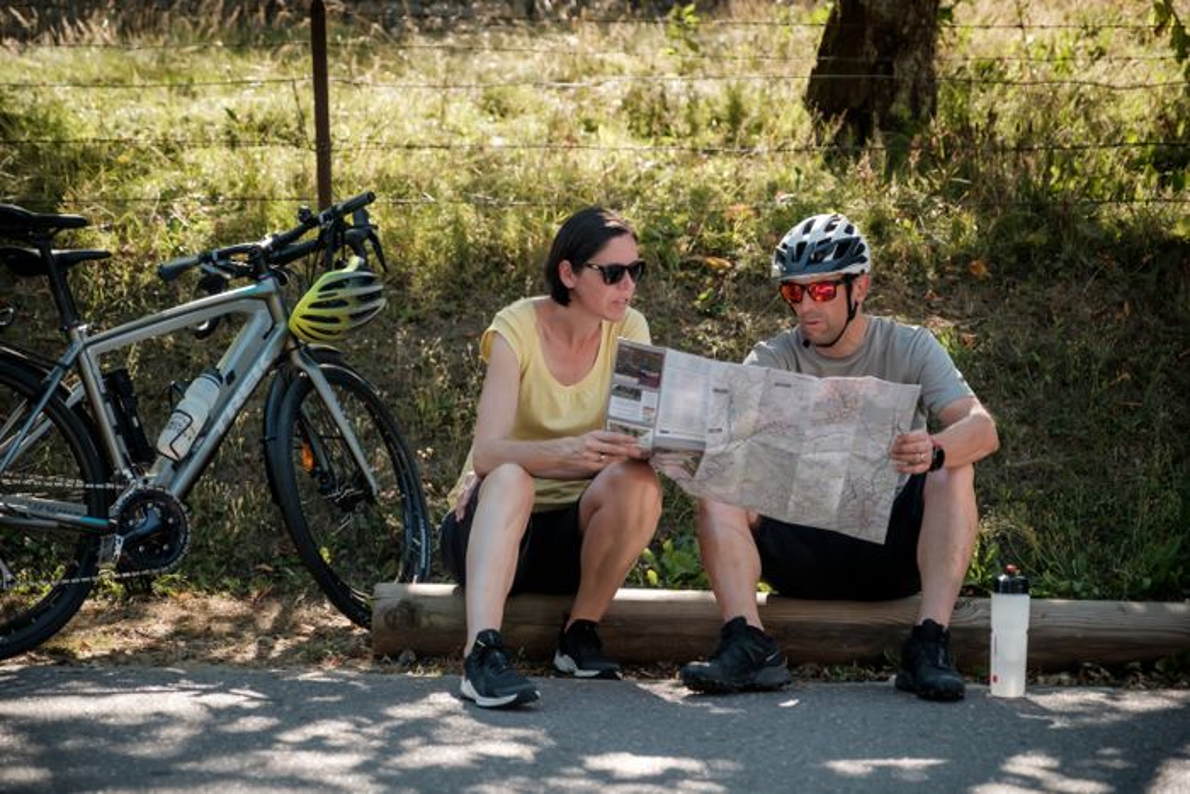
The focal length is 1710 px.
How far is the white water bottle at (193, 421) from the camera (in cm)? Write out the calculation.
Endpoints: (215, 369), (166, 457)
True size: about 35.4 cm
Apparent size = sqrt((215 - 166)^2 + (457 - 369)^2) = 101 px
Depth = focal length * true size / apparent size = 1710 * 35.4 / 101 = 599.3 cm
